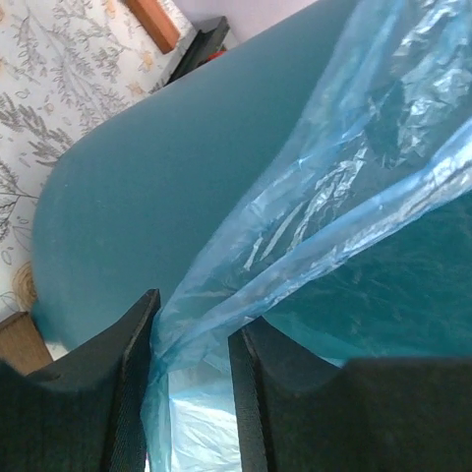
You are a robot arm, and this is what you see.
- Which way should the gripper drift, right or left, to bump into the wooden block near (12, 343)?
= left
- What sign is the trash bag near (414, 240)'s horizontal offset from centre if leftward counts as positive, negative or positive?
= negative
- Within the frame, could more equal-width items be lined up side by side to the left of the trash bag near (414, 240) than to its right?
= yes
